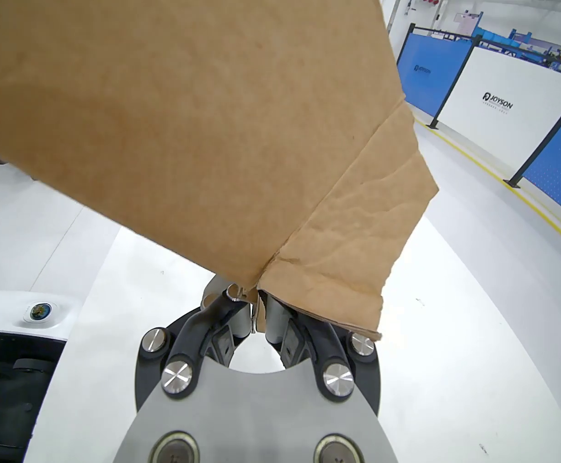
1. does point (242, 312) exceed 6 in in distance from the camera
no
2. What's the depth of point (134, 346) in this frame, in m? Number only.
0.232
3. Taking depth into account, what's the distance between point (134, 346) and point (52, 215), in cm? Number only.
135.0
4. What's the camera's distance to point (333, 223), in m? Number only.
0.072
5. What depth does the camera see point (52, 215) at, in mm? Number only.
1043
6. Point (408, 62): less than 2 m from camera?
no
